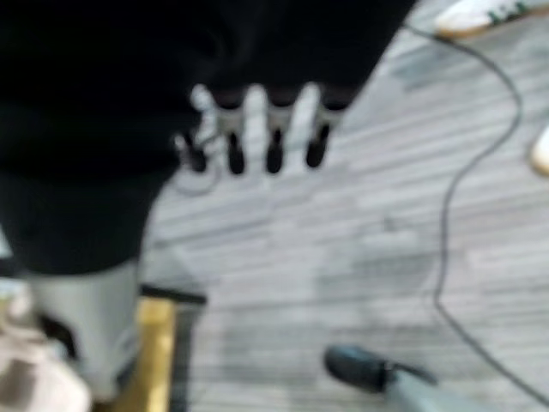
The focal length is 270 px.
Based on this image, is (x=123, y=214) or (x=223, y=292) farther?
(x=223, y=292)

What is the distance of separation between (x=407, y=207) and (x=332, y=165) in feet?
0.664

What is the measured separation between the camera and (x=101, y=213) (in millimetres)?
84

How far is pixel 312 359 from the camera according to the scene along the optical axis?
22.13 inches

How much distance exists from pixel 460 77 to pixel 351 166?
0.999 ft

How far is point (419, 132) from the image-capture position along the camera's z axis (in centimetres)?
61.3

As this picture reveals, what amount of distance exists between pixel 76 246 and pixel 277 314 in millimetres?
579

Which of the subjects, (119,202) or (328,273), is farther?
(328,273)

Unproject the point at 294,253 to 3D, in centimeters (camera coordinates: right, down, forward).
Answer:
(7.9, 8.3, 65.0)

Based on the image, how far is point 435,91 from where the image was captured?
628 millimetres

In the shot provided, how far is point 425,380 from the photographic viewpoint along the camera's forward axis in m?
0.471

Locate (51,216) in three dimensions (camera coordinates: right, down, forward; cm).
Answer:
(-6.3, -0.1, 8.2)

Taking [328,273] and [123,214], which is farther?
[328,273]

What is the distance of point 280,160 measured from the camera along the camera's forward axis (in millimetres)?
170

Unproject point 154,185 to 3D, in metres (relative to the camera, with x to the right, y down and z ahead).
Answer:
(-0.034, -0.011, 0.086)

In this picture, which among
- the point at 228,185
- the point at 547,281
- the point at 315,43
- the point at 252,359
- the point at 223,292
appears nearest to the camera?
the point at 315,43

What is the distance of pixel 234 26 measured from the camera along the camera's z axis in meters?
0.064

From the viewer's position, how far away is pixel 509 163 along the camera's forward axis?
0.520 metres

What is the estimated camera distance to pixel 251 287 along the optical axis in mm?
671

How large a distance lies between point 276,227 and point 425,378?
419 millimetres

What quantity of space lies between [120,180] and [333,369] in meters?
0.566

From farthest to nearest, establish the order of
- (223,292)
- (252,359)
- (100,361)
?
1. (223,292)
2. (252,359)
3. (100,361)

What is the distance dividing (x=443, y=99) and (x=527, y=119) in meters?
0.159
